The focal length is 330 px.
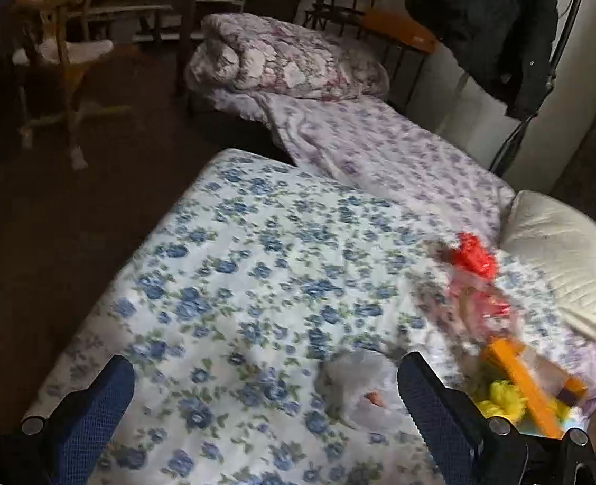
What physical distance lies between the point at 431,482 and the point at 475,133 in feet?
5.03

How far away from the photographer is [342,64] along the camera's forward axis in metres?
1.20

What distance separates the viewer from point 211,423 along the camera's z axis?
0.16 meters

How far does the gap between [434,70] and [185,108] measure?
1324 millimetres

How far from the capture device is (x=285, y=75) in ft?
3.45

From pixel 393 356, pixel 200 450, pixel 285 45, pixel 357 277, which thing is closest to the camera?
pixel 200 450

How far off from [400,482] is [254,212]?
0.25 meters

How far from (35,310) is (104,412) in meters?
0.85

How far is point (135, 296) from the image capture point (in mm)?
206

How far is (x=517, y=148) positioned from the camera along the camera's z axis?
1.13m

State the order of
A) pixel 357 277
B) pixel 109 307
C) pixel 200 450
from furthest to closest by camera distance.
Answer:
pixel 357 277 → pixel 109 307 → pixel 200 450

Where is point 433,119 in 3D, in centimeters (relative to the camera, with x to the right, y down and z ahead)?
(70.0, -63.0, 148.3)

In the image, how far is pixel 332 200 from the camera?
0.34 metres

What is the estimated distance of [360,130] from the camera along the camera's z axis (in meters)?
1.10

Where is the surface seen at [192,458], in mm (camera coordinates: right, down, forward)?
(-56, 118, 143)

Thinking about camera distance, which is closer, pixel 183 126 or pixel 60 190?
pixel 60 190

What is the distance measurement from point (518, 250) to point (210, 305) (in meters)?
0.67

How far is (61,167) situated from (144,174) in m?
0.37

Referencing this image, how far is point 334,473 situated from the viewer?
0.16 m

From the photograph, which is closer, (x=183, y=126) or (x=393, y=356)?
(x=393, y=356)

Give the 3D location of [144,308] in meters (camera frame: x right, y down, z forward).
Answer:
(-0.105, 0.044, 0.202)

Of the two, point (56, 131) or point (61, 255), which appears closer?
point (61, 255)

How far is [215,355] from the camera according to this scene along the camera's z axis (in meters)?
0.19
